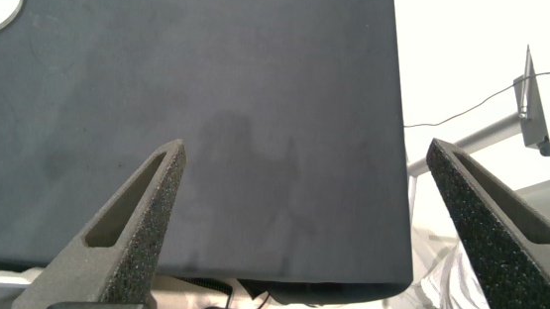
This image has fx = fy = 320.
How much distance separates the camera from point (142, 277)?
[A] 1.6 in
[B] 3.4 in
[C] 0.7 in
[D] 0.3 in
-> B
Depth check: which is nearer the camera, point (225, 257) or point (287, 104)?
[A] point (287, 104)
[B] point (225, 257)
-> B
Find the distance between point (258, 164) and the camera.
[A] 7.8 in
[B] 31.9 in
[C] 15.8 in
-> C
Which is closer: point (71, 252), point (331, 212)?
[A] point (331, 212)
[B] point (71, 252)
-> B
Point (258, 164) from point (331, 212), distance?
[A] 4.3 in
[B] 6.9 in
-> A
